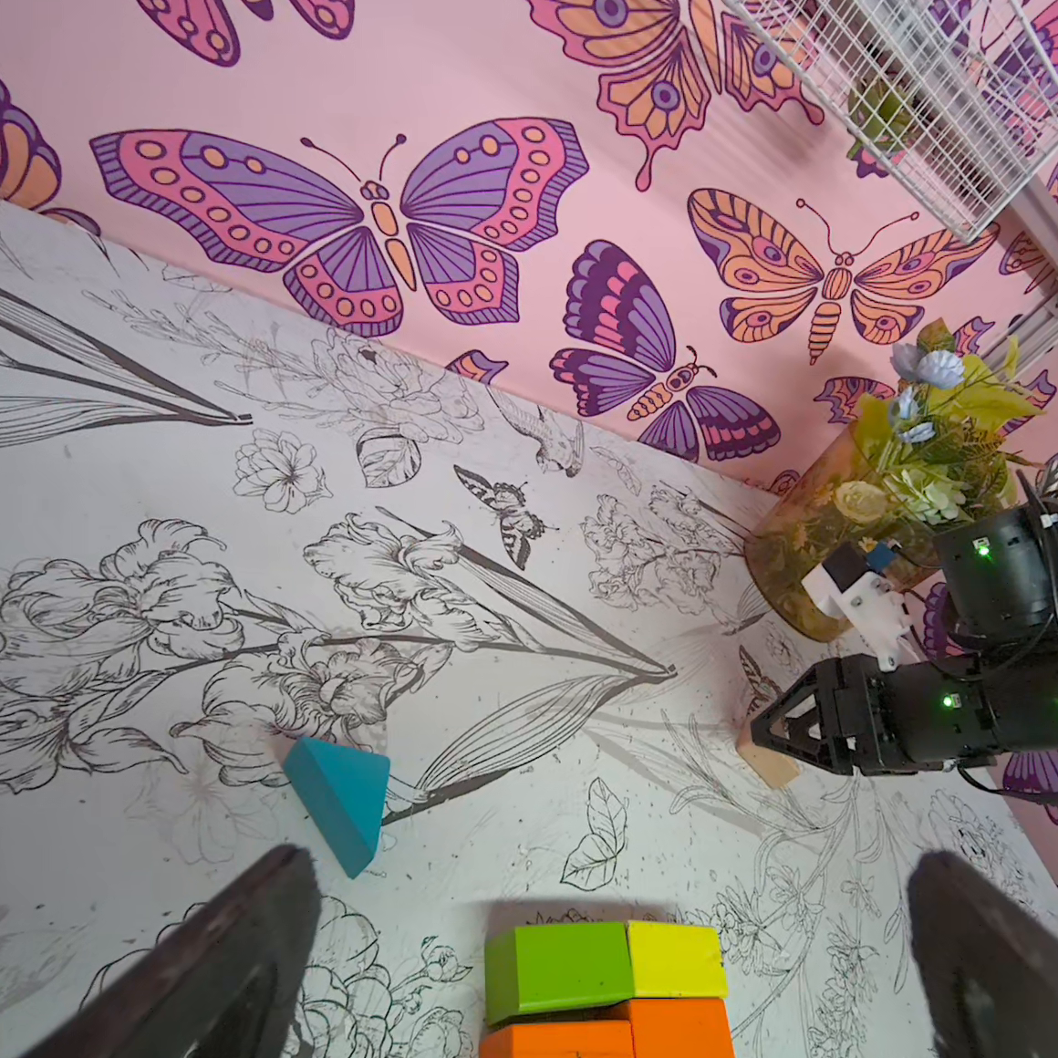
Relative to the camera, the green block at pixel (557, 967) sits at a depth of 10.6 in.
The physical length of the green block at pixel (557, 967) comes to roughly 2.6 in.
